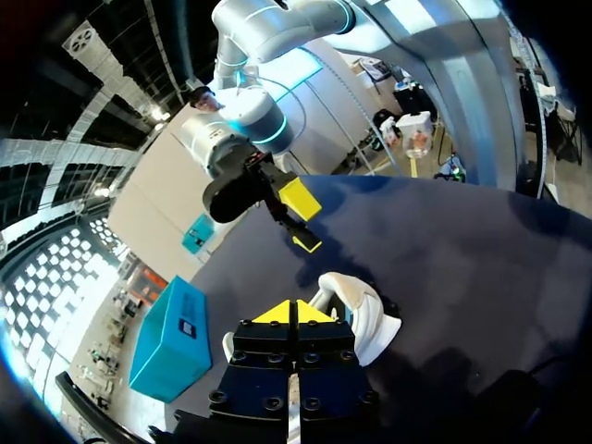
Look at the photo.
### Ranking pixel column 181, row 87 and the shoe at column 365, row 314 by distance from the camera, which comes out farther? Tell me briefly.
Pixel column 181, row 87, I'd say.

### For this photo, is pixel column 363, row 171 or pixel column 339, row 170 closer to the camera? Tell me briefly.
Pixel column 363, row 171 is nearer the lens.

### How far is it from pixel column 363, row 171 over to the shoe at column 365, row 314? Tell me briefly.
approx 220.7 cm

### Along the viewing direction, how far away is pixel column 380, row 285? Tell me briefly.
Close to 26.9 cm.

